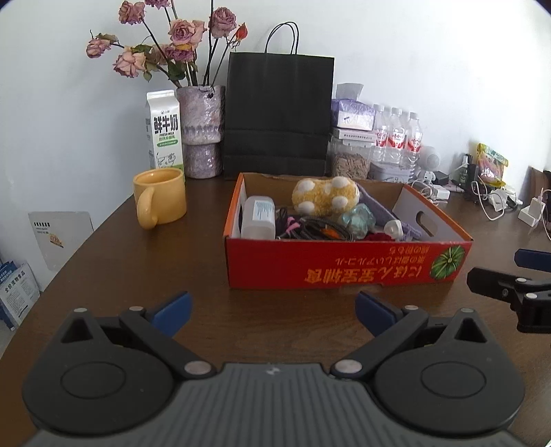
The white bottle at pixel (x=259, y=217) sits thirty-one centimetres from the camera.
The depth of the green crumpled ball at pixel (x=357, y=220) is thirty-seven centimetres.
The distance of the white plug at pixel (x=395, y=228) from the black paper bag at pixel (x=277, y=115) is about thirty-nine centimetres.
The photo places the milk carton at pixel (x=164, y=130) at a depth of fifty-two centimetres.
